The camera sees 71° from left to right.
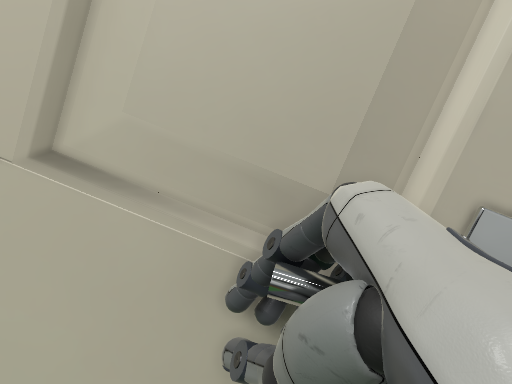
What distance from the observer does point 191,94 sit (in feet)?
0.683

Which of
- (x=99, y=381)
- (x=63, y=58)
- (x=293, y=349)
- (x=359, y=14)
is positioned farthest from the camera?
(x=99, y=381)

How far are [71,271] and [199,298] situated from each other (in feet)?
0.276

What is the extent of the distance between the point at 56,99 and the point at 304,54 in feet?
0.497

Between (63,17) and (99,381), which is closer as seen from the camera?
(63,17)

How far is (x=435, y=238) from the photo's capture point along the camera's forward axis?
0.315 ft

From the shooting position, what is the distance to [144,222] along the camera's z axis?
0.220 metres

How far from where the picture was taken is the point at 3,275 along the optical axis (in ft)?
0.772

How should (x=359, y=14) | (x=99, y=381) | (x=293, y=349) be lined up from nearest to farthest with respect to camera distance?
(x=293, y=349) < (x=359, y=14) < (x=99, y=381)

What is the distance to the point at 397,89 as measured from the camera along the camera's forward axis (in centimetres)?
20.0

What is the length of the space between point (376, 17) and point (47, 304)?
10.39 inches

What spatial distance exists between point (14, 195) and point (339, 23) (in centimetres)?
21.9

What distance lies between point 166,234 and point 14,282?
0.358 feet

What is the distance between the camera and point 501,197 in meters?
0.198

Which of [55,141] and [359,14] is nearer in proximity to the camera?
[359,14]

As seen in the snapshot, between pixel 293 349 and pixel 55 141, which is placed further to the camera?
pixel 55 141

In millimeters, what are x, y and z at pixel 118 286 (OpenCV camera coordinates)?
(-87, 60, 229)

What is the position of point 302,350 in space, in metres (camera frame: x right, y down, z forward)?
(0.013, 0.044, 0.101)

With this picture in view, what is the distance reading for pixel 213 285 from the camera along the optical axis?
0.730 feet

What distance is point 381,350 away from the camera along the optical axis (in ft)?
0.286

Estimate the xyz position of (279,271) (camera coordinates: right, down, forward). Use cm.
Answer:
(1.0, 3.4, 15.6)

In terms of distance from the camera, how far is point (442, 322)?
0.239ft

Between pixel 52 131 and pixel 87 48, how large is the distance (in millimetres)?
56
